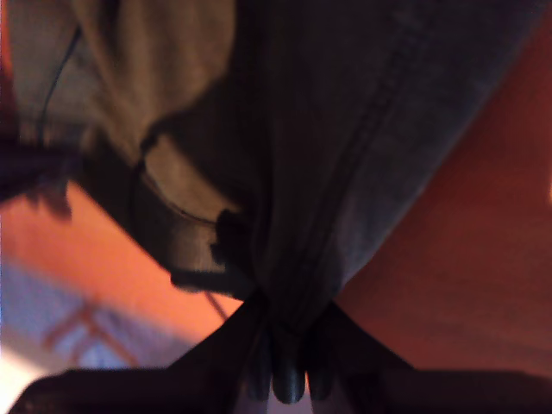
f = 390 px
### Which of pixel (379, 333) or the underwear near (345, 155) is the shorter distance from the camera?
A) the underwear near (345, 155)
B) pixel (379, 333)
A

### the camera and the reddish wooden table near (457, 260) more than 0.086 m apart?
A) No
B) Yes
B

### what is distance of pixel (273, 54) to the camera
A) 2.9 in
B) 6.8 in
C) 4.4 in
C

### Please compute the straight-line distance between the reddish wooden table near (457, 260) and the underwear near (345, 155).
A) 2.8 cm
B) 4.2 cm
B

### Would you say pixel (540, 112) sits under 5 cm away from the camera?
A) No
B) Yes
A

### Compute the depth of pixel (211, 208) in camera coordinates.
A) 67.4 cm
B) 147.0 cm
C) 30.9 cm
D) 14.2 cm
D

